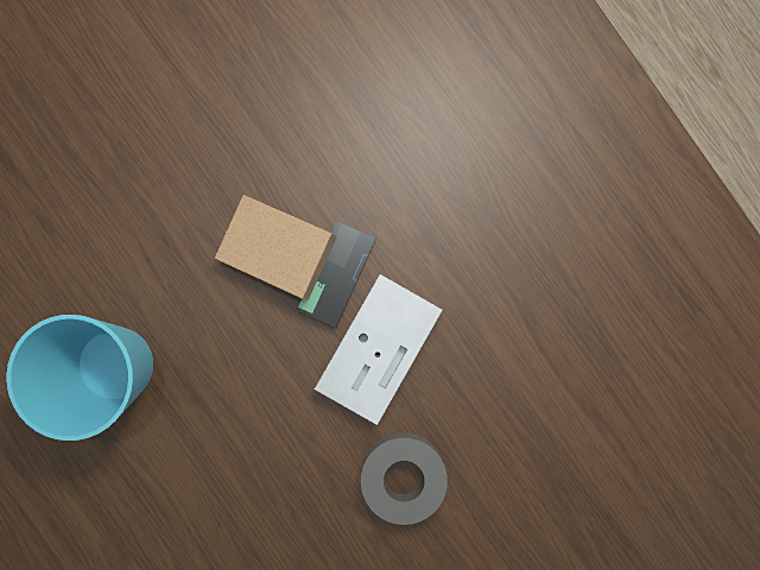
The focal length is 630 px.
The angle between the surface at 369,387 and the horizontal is 1°.
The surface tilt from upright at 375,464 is 90°.
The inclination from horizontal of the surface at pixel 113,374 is 0°.
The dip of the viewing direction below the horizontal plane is 90°.
